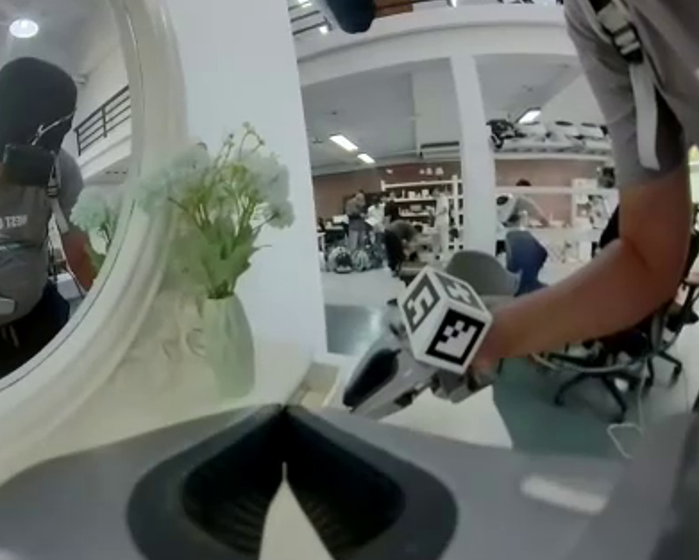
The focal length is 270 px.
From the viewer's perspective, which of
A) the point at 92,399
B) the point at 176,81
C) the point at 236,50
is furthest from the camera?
the point at 236,50

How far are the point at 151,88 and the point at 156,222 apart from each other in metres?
0.178

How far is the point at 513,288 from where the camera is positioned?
1.731 metres

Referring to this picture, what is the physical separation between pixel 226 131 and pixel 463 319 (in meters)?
0.407

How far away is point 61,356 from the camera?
0.149 meters

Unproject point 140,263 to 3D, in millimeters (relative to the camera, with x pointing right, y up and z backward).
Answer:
(-217, 16, -227)

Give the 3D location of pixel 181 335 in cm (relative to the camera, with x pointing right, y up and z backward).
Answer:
(-19.0, -6.7, -26.6)

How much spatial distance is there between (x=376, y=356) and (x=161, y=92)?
0.425 metres

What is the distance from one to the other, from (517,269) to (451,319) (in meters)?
2.102

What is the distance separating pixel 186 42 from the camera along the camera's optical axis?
24.1 cm

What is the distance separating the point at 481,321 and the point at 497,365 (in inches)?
3.74

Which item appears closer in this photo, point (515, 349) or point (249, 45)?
point (515, 349)

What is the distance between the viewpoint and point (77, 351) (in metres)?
0.164

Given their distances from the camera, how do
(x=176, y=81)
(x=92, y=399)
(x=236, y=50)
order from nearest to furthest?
(x=92, y=399)
(x=176, y=81)
(x=236, y=50)

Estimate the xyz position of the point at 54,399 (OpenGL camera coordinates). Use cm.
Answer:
(-25.3, -11.6, -13.8)

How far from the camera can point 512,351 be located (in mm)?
306

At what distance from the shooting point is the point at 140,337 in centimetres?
22.9

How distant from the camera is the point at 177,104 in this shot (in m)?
0.247

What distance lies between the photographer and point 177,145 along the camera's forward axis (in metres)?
0.258

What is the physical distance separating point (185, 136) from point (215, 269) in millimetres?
177

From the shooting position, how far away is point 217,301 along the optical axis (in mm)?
275

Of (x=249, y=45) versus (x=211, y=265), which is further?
(x=249, y=45)

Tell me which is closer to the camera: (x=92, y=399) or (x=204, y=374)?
(x=92, y=399)
